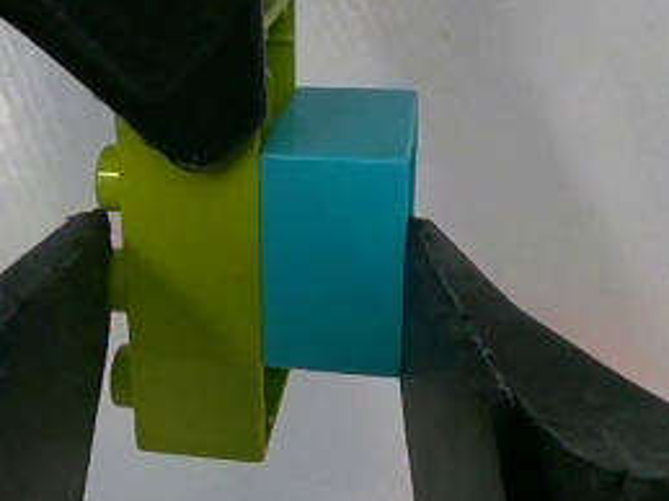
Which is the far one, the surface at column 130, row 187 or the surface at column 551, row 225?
the surface at column 551, row 225

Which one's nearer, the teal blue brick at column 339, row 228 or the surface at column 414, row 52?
the teal blue brick at column 339, row 228

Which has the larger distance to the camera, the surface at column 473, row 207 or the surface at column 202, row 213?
the surface at column 473, row 207

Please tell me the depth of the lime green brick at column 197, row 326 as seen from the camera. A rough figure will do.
14 centimeters

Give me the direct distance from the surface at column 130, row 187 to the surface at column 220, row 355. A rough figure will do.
3 centimeters

